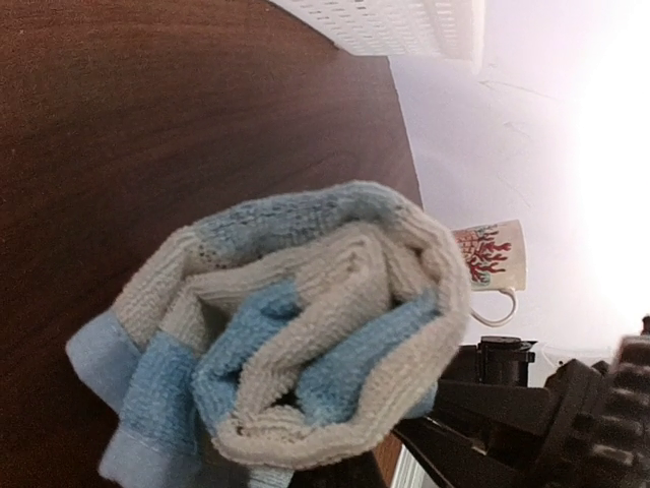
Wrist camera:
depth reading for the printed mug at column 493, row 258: 38.0 cm
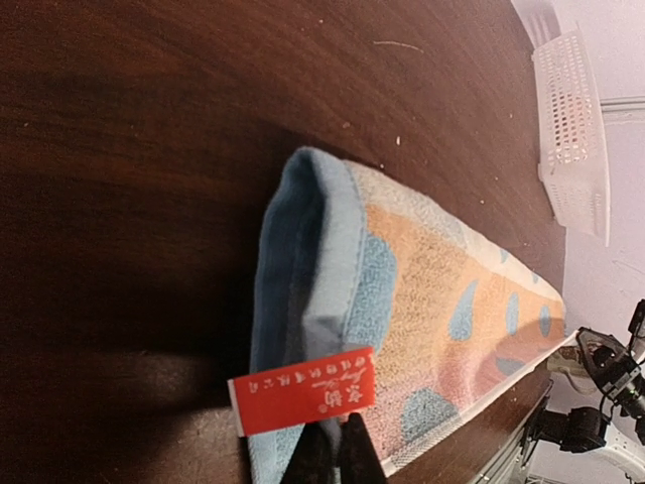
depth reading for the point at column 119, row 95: 7.5 cm
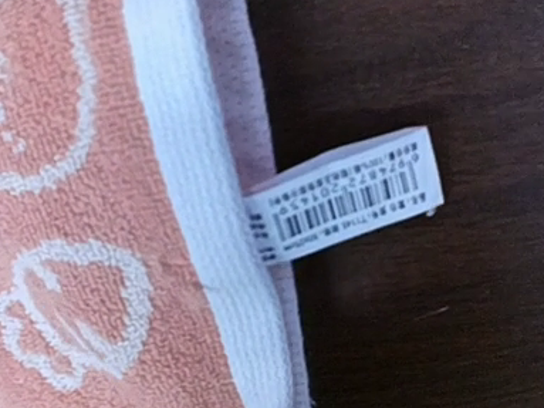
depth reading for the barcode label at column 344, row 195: 8.3 cm
